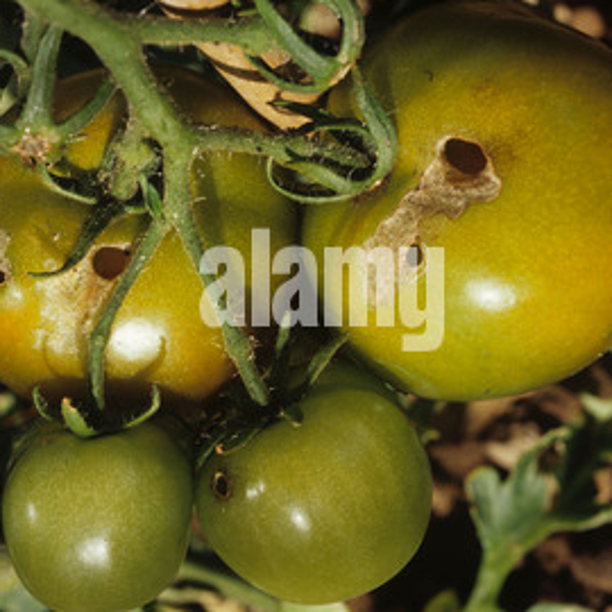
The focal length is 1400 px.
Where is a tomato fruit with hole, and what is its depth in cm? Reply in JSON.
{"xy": [497, 205], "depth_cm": 23.1}
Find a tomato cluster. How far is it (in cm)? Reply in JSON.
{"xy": [341, 456], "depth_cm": 23.6}
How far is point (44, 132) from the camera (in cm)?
21.7
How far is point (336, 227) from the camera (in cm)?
24.3
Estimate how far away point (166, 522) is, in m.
0.236
